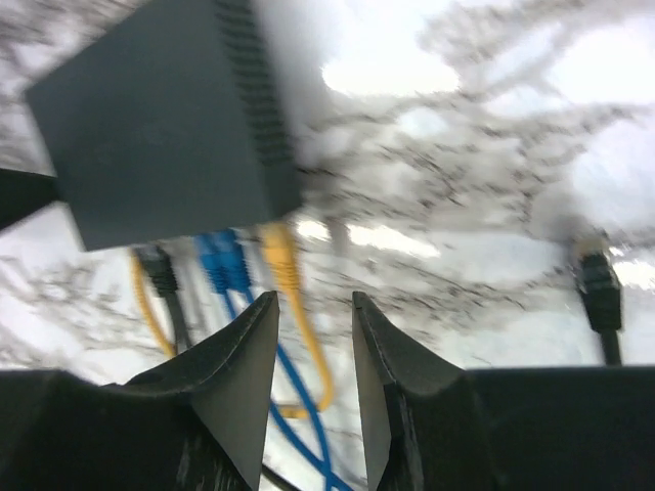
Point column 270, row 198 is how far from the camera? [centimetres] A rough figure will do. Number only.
16
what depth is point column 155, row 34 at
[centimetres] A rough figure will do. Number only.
16
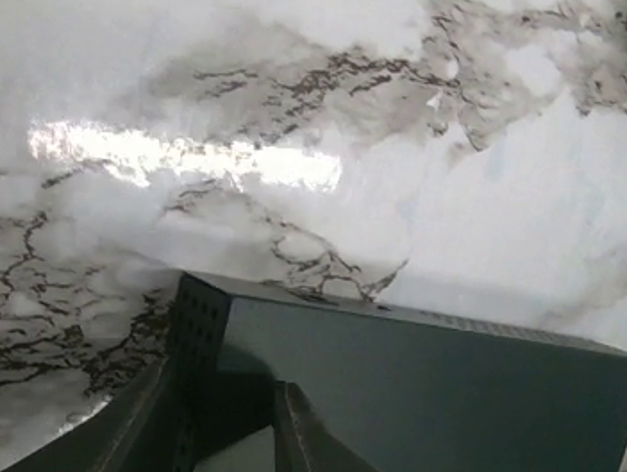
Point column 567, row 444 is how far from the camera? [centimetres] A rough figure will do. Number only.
21
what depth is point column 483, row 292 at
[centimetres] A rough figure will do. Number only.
22
